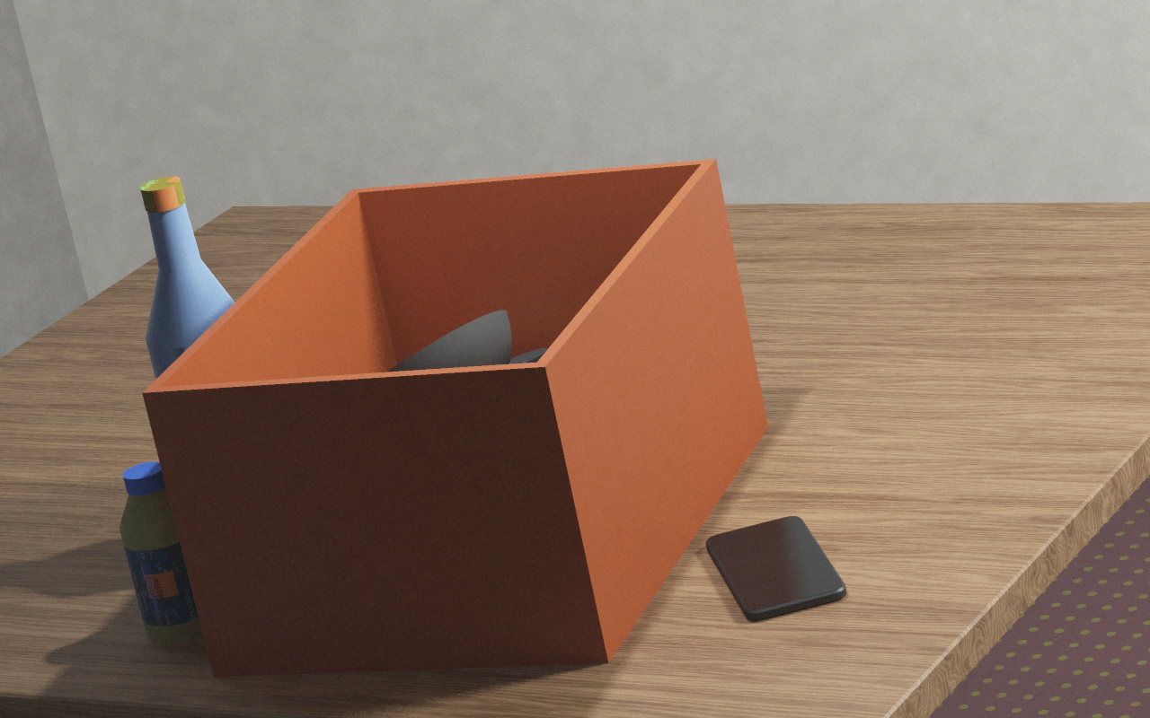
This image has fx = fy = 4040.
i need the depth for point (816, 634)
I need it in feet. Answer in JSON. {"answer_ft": 9.0}
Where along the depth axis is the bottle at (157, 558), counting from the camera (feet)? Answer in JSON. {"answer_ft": 9.5}
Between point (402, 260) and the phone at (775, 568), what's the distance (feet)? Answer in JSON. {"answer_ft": 1.5}
